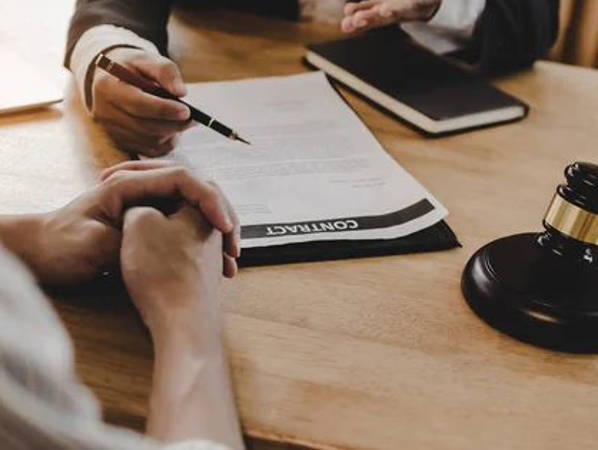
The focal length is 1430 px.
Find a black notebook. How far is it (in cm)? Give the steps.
Position in the image: (414, 82)
Edges: (308, 48), (520, 119)
Span in pixels = √((520 − 308)² + (119 − 48)²) = 224 px
Real span ≈ 19.3 cm
Distance from the camera = focal length × real span / span in pixels = 1430 × 19.3 / 224 = 123.2 cm
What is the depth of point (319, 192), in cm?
103.7
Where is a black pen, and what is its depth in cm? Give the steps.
Position in the image: (165, 95)
Edges: (96, 58), (249, 144)
Span in pixels = √((249 − 96)² + (144 − 58)²) = 176 px
Real span ≈ 13.2 cm
Distance from the camera = focal length × real span / span in pixels = 1430 × 13.2 / 176 = 107.2 cm
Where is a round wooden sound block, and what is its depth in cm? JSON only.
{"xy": [557, 295], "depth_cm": 93.8}
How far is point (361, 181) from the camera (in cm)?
106.5
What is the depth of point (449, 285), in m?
0.97
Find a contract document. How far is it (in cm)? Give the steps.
Position in the image: (302, 164)
Edges: (185, 98), (434, 224)
Span in pixels = √((434 − 185)² + (224 − 98)²) = 279 px
Real span ≈ 20.9 cm
Distance from the camera = focal length × real span / span in pixels = 1430 × 20.9 / 279 = 107.1 cm
